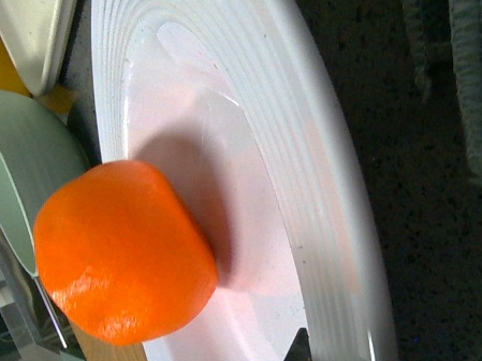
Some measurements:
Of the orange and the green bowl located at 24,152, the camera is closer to the orange.
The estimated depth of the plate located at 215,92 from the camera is 5 in.
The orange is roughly 2 in across.
